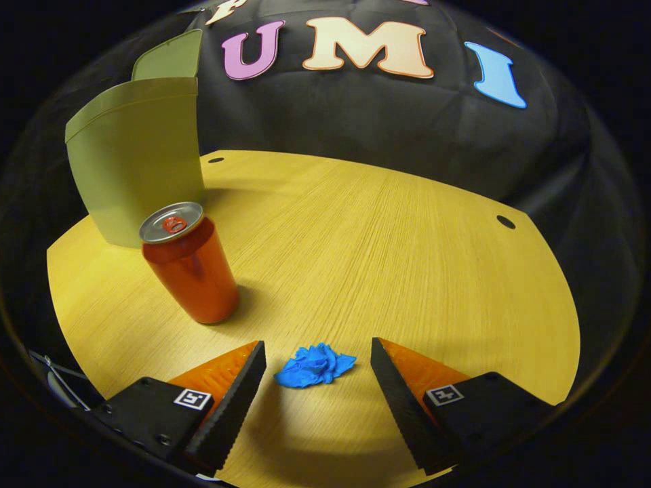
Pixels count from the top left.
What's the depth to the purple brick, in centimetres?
I can't find the purple brick in this picture.
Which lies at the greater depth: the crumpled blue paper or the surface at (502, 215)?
The surface at (502, 215) is the farther one.
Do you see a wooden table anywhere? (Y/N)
Y
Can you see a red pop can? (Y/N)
Y
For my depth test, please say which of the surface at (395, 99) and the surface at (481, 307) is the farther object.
That's the surface at (395, 99).
